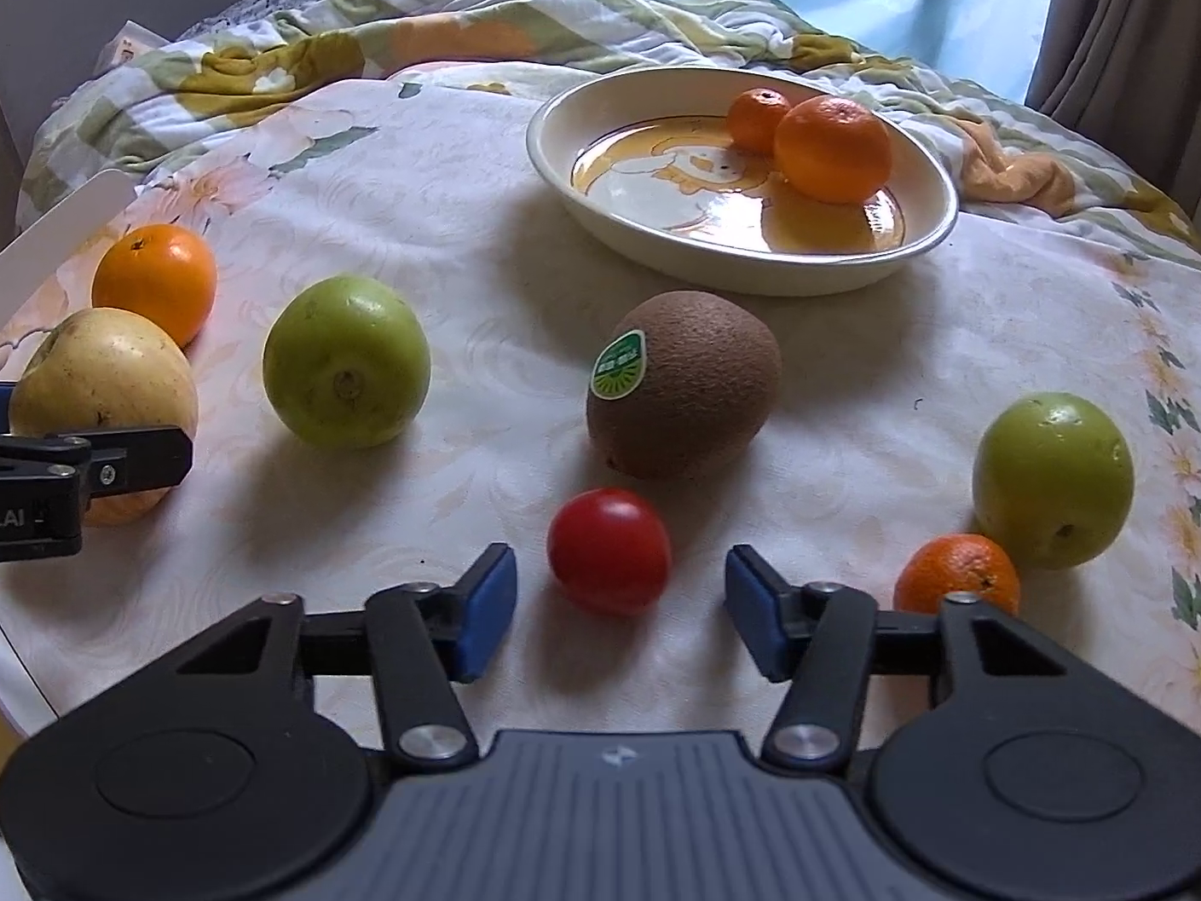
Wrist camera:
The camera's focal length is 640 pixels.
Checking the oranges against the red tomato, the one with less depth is the red tomato.
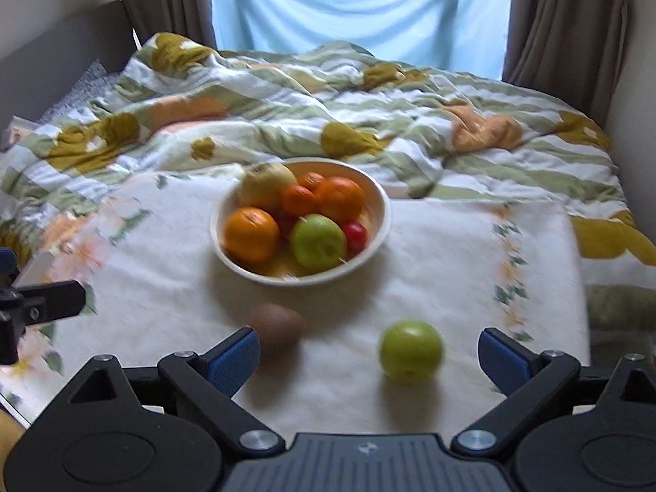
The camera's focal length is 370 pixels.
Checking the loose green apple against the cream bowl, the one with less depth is the loose green apple.
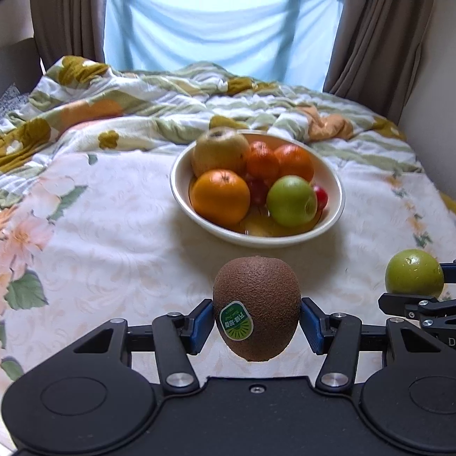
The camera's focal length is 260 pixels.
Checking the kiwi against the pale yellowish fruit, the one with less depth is the kiwi.
